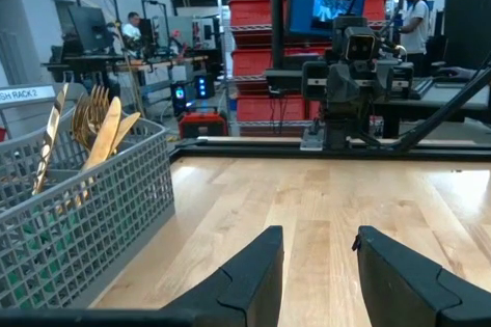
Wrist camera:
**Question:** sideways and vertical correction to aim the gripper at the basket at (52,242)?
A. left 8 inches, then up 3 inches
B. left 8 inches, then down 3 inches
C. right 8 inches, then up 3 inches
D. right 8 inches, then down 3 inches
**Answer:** B

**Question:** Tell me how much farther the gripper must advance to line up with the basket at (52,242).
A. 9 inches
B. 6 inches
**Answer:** B

